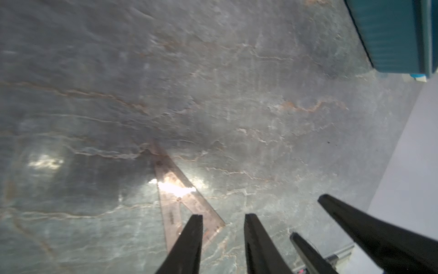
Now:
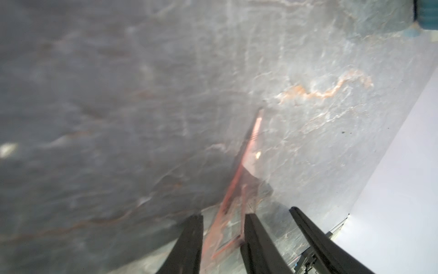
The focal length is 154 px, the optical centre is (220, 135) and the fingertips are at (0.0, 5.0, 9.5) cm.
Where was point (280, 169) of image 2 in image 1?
[280, 159]
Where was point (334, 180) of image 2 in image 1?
[328, 187]
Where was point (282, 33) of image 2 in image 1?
[277, 72]
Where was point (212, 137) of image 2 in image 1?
[240, 124]
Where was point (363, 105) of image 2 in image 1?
[343, 123]
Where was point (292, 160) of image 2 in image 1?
[289, 154]
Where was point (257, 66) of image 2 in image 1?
[264, 88]
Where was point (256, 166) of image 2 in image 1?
[264, 151]
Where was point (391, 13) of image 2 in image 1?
[349, 62]
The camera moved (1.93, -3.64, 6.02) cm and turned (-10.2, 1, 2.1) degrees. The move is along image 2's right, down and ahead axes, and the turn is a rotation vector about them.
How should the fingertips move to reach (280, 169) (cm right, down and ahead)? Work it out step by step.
Same point in image 1: (280, 159)
Lens distortion: small
Without the rotation = (280, 159) rotated by (10.2, -1, -2.1) degrees = (277, 129)
Parallax in y = 129 − 169 = -40 px
Pixels from centre = 129 − 135 = -6 px
Depth = (focal length × move down − pixels from centre × move ahead) ÷ parallax = (154 × (-3.64) − (-6) × 6.02) ÷ (-40) = (-560.56 − (-36.12)) ÷ (-40) = -524.44 ÷ (-40) = 13.1 cm
Right of the camera ≈ 5.1 cm
Down from the camera ≈ 2.7 cm
Offset = (right, down, depth) − fingertips = (5.1, 2.7, 13.1) − (0.0, 5.0, 9.5) = (5.1, -2.3, 3.6) cm
Would closing now pinch that exact spot? no
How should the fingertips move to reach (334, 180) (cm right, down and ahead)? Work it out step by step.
Same point in image 1: (328, 187)
Lens distortion: small
Without the rotation = (328, 187) rotated by (10.2, -1, -2.1) degrees = (321, 154)
Parallax in y = 154 − 180 = -26 px
Pixels from centre = 154 − 135 = 19 px
Depth = (focal length × move down − pixels from centre × move ahead) ÷ parallax = (154 × (-3.64) − 19 × 6.02) ÷ (-26) = (-560.56 − 114.38) ÷ (-26) = -674.94 ÷ (-26) = 26.0 cm
Right of the camera ≈ 19.4 cm
Down from the camera ≈ 7.1 cm
Offset = (right, down, depth) − fingertips = (19.4, 7.1, 26.0) − (0.0, 5.0, 9.5) = (19.4, 2.1, 16.5) cm
Would closing now pinch that exact spot? no
